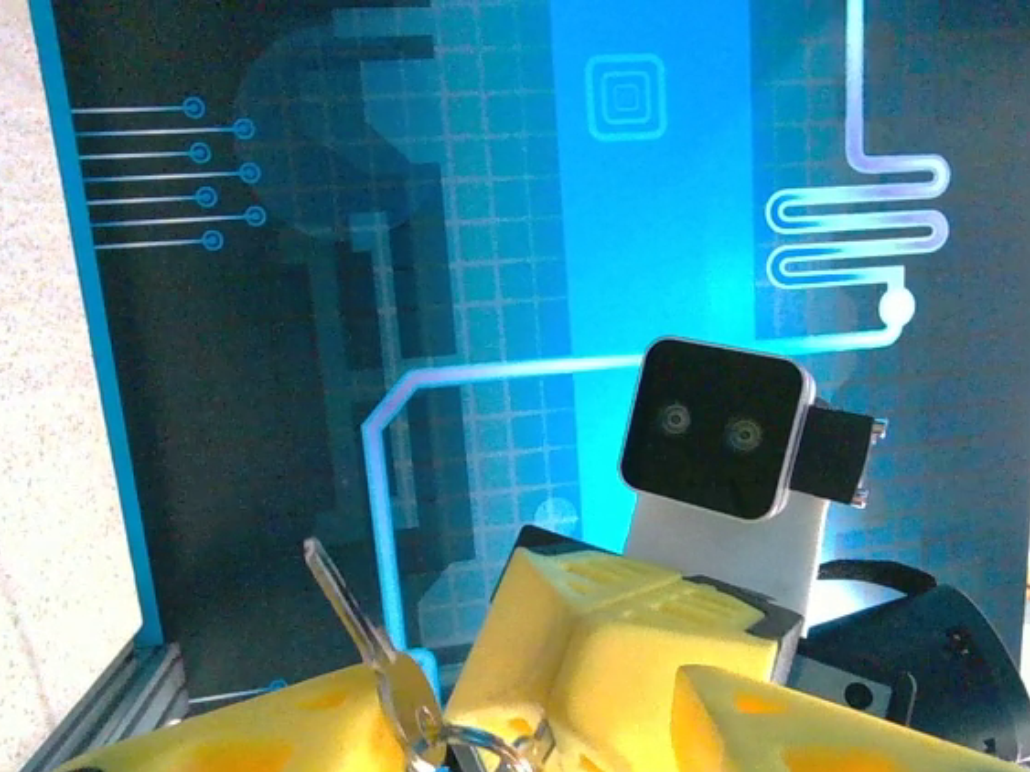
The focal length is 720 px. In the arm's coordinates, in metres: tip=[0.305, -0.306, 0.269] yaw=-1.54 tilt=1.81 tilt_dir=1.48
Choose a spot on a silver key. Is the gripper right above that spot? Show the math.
Silver key: at (412, 730)
Going straight down, the gripper lands at: (538, 699)
Offset right in the picture ≈ -0.001 m
Offset up in the picture ≈ 0.001 m
Picture right, in the arm's axes = (cos(yaw), sin(yaw)) = (cos(-1.54), sin(-1.54)) = (0.031, -1.000)
Picture up, in the arm's axes = (-sin(yaw), cos(yaw)) = (1.000, 0.031)
Move = offset right · picture right + offset up · picture up = -0.001 · (0.031, -1.000) + 0.001 · (1.000, 0.031) = (0.001, 0.001) m
New position = tip + move = (0.305, -0.306) + (0.001, 0.001) = (0.306, -0.305) m
Distance to move = √(0.001² + 0.001²) = 0.001 m
Lined up (within 0.02 m)? 0.001 < 0.02, so yes
